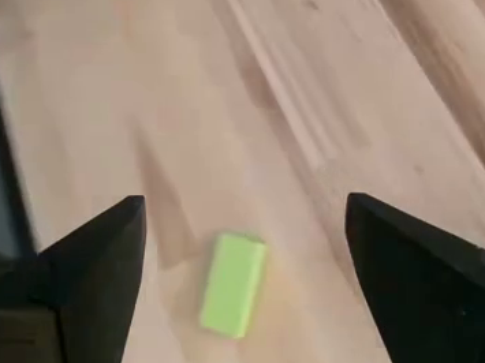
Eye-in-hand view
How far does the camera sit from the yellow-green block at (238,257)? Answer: Its depth is about 282 mm.
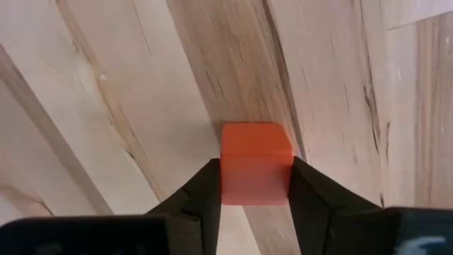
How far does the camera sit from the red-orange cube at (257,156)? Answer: Its depth is about 93 mm.
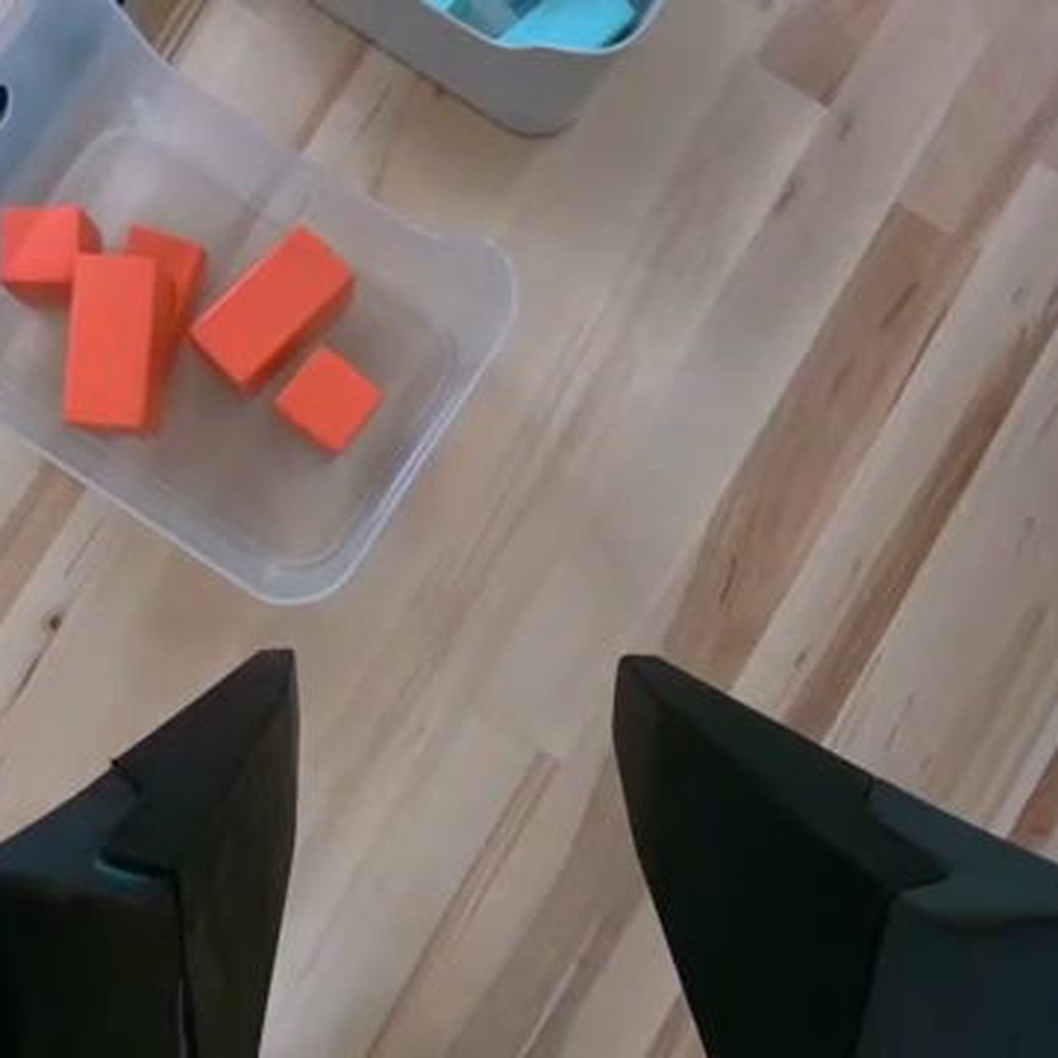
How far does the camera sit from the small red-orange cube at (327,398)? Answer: Its depth is about 357 mm.
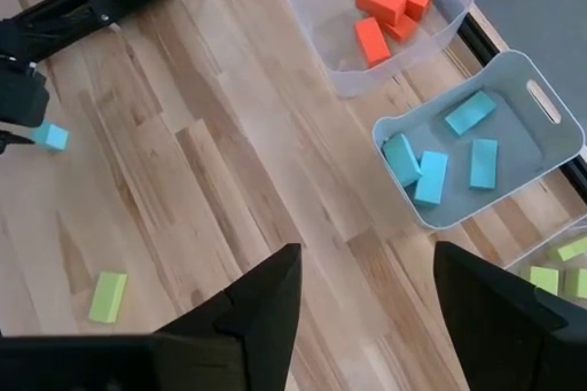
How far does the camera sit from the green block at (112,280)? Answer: Its depth is about 467 mm.
